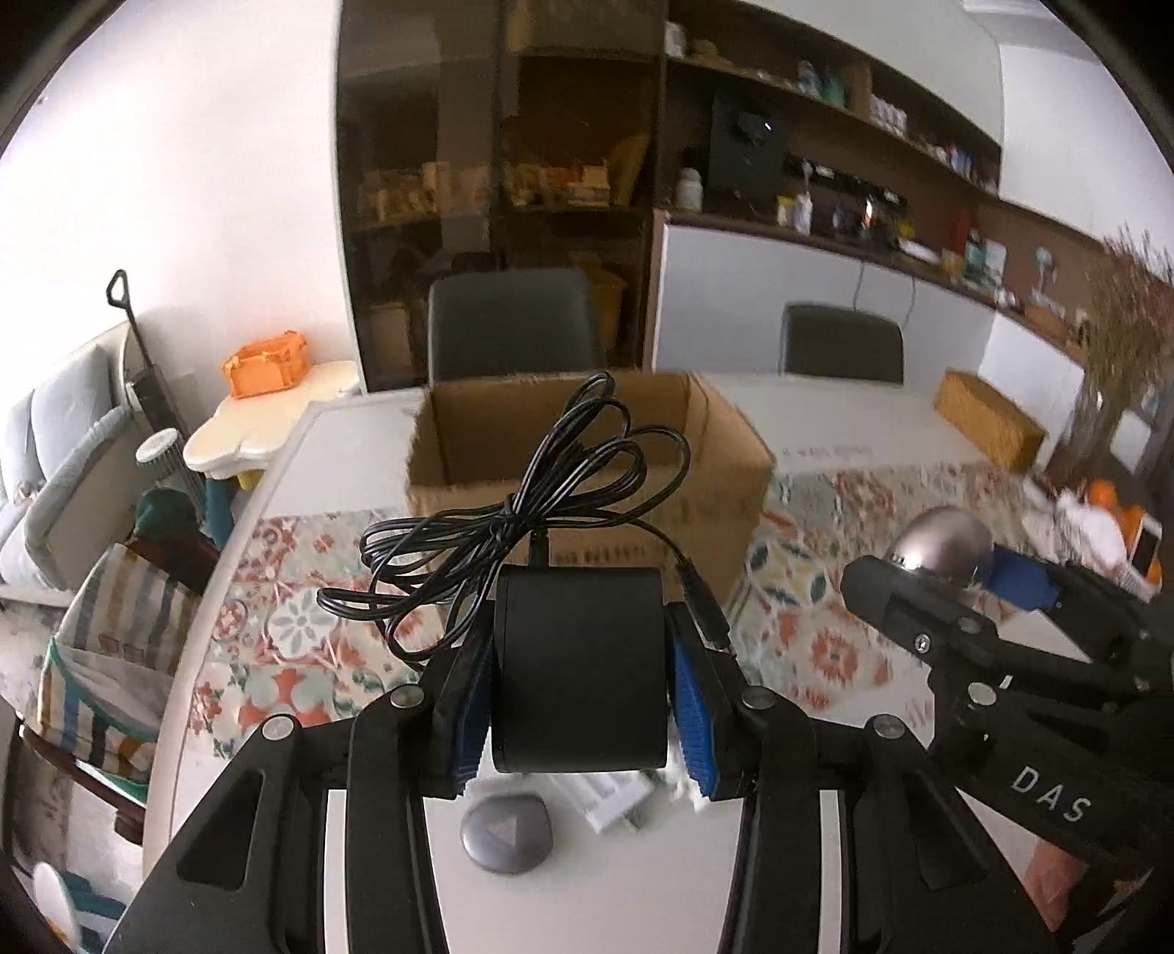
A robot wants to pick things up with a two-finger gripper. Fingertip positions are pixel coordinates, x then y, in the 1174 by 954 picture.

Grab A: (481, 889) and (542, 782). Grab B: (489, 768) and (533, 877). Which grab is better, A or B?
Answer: A

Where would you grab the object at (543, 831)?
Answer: [[464, 872], [557, 795]]

